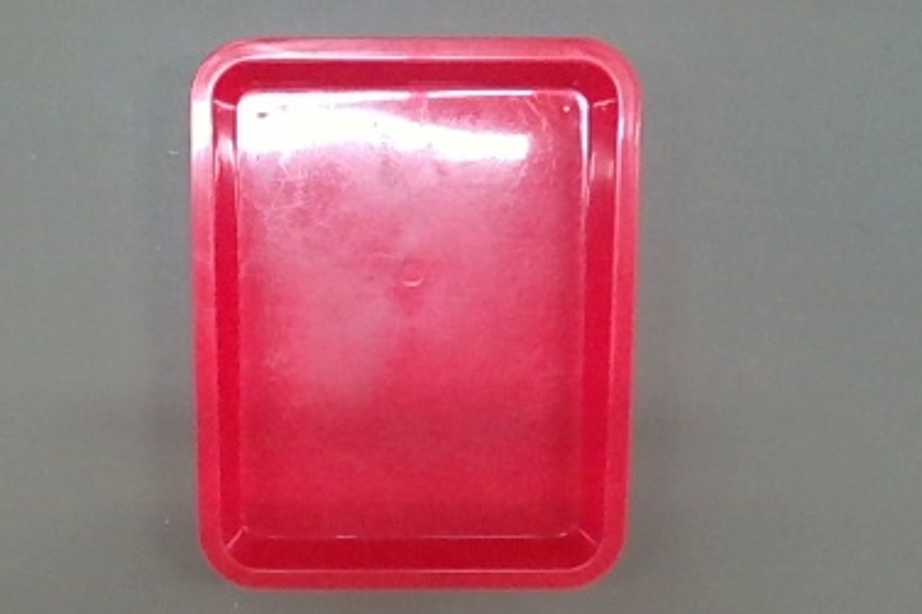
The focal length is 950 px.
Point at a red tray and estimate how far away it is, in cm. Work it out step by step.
Position in the image: (419, 204)
Endpoints: (415, 40), (415, 585)
Size in the image = 585 - 40 = 545 px
Physical size: about 32.9 cm
Distance = focal length * physical size / size in the image = 950 * 32.9 / 545 = 57.3 cm
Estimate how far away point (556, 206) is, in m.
0.588
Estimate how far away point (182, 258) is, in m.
0.594
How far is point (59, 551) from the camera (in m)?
0.618
